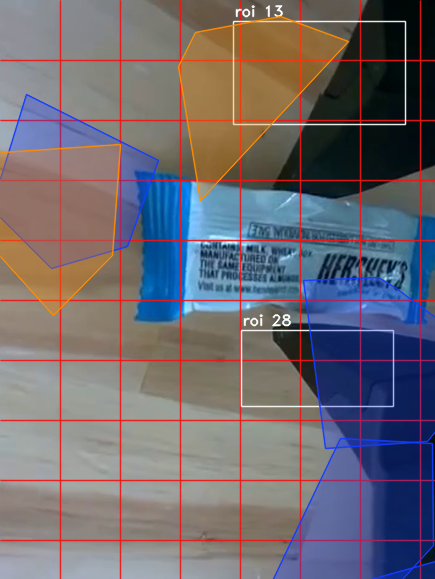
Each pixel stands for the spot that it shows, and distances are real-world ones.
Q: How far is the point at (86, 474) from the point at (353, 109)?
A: About 0.097 meters.
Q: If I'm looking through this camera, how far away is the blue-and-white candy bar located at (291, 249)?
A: About 0.095 meters.
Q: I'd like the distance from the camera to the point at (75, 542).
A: About 0.096 meters.
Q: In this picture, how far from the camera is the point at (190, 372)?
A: About 0.104 meters.
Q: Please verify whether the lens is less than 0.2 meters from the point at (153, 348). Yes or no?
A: Yes.
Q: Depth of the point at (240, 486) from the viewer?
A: About 0.114 meters.
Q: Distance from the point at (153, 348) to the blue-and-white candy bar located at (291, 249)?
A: About 0.042 meters.
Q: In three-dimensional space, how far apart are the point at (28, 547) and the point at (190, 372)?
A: About 0.055 meters.
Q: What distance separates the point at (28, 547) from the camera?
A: About 0.092 meters.
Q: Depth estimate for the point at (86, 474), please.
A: About 0.096 meters.
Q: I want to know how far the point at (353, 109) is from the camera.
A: About 0.065 meters.
